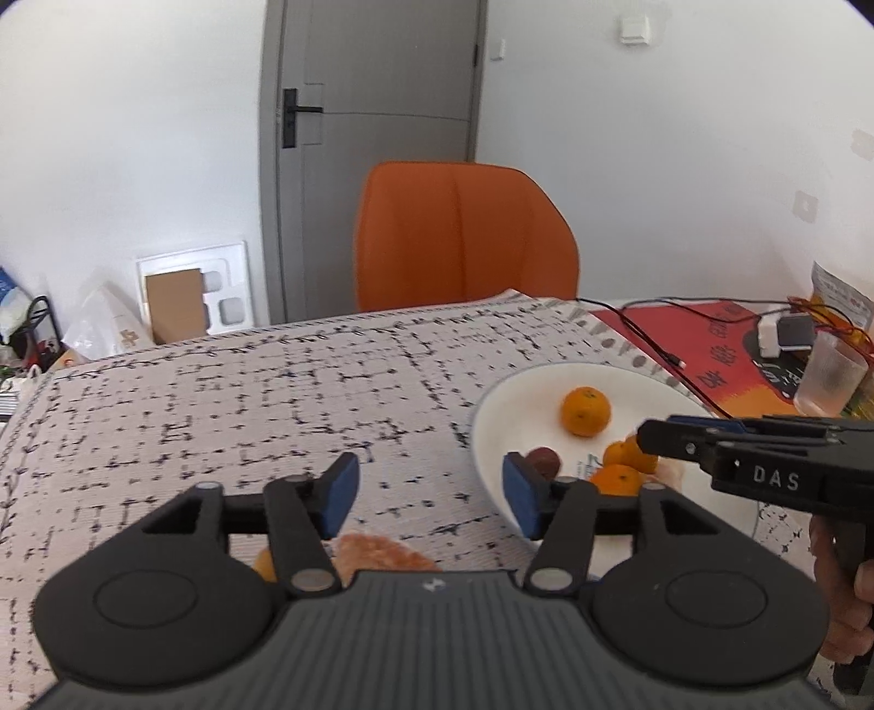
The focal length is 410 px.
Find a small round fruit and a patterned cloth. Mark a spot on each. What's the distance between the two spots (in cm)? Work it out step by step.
Small round fruit: pixel (587, 413), depth ≈ 27.6 cm
Patterned cloth: pixel (241, 410), depth ≈ 29.3 cm
Offset in the image plane ≈ 26.1 cm
Depth offset = 29.3 − 27.6 = 1.7 cm
Straight-line distance = √(offset in the image plane² + depth offset²) = √(26.1² + 1.7²) = 26.2 cm
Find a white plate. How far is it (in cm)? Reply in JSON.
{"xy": [517, 415], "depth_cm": 28.2}
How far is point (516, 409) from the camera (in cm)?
28.3
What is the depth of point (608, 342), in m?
0.425
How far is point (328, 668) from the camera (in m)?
0.040
